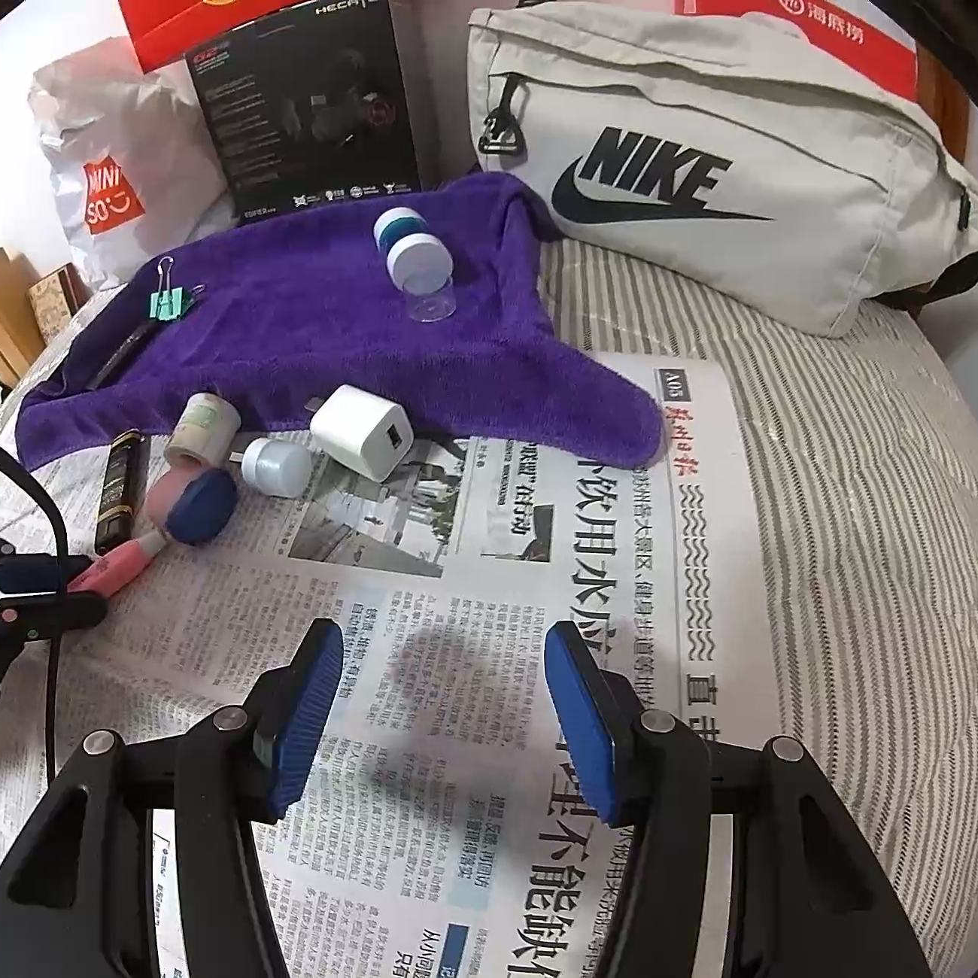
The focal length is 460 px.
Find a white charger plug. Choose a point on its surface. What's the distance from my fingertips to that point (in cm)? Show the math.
Where the fingertips would meet: at (448, 639), depth ≈ 12.9 cm
White charger plug: at (361, 429), depth ≈ 16.6 cm
Ahead = object depth - fingertip depth = 16.6 - 12.9 = 3.7 cm
Right of the fingertips ≈ -3.2 cm
Down from the fingertips ≈ -6.6 cm
Total distance = √(ahead² + right² + down²) = √(3.7² + (-3.2)² + (-6.6)²) = 8.2 cm
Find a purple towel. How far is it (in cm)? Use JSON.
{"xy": [299, 314], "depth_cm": 26.1}
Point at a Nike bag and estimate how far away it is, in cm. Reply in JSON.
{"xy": [708, 174], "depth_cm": 17.9}
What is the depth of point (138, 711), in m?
0.14
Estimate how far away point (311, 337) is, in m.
0.24
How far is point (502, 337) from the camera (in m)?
0.16
